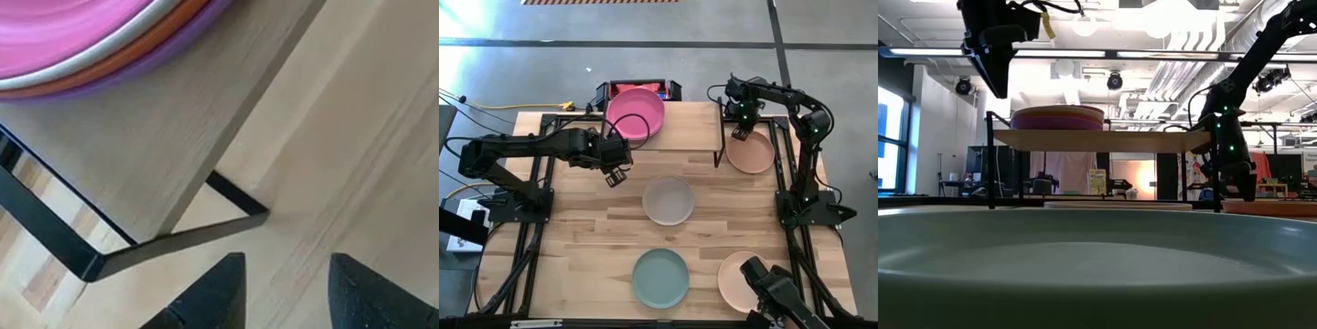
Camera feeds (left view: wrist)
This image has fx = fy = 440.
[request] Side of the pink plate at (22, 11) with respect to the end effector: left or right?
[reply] left
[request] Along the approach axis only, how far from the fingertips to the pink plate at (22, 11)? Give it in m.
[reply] 0.055 meters
